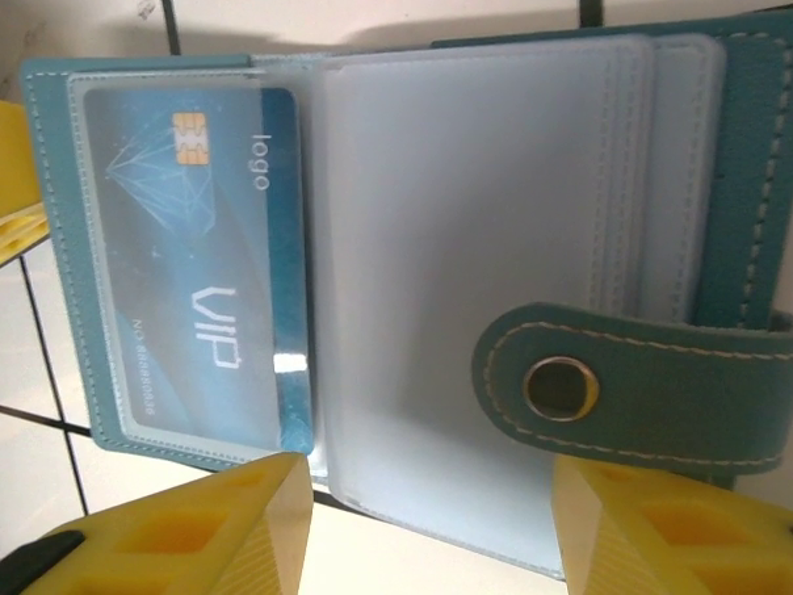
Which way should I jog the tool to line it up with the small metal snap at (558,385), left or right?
Right!
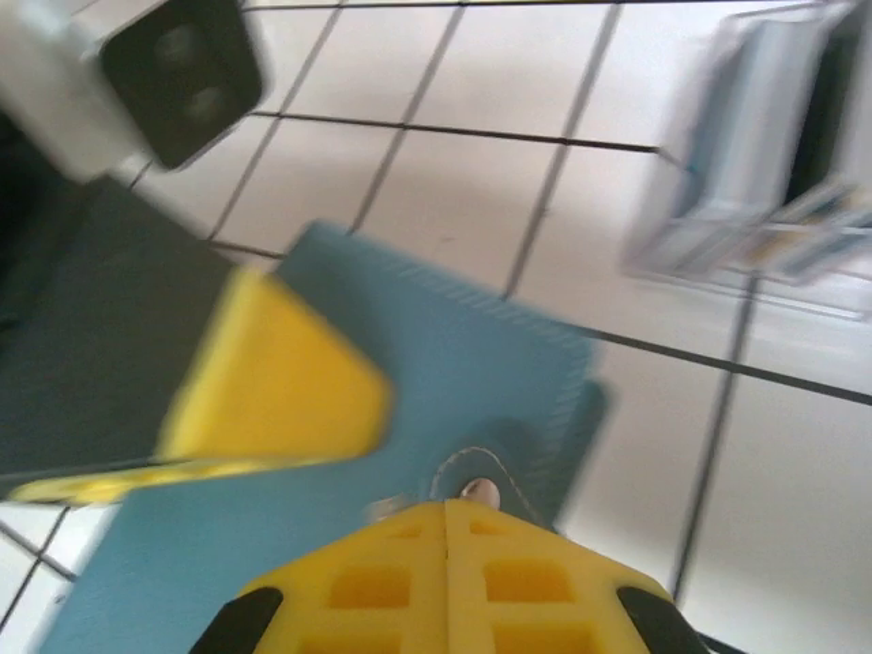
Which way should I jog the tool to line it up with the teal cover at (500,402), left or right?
Right!
